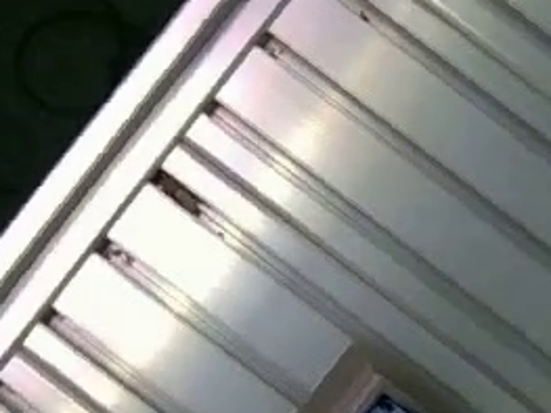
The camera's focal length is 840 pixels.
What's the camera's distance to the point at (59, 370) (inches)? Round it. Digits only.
15

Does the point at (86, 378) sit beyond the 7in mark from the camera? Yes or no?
yes

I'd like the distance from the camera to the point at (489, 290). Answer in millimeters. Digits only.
377

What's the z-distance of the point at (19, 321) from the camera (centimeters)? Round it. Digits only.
38

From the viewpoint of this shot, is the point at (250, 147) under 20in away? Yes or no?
yes

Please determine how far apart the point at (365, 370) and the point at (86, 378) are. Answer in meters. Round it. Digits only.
0.13

